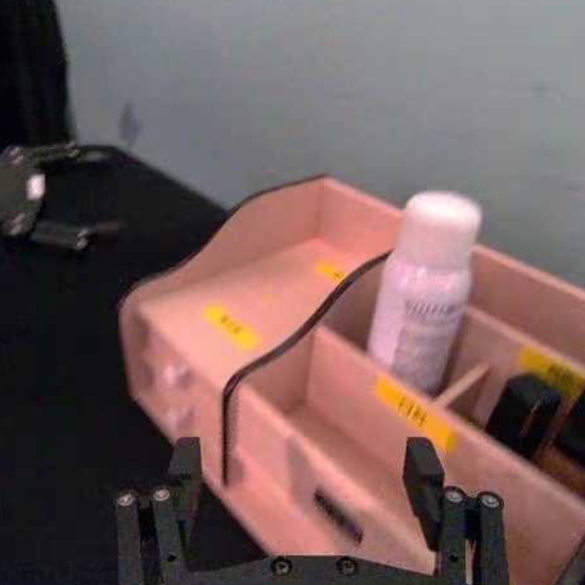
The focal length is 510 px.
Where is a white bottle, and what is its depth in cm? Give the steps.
Location: (427, 274)
Edges: (396, 376), (454, 193)
Apparent size = √((454 - 396)² + (376 - 193)²) = 192 px
Physical size ≈ 9.8 cm
Depth = focal length · physical size / apparent size = 510 · 9.8 / 192 = 26.0 cm
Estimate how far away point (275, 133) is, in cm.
56.5
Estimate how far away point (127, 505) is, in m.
0.133
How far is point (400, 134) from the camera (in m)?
0.447
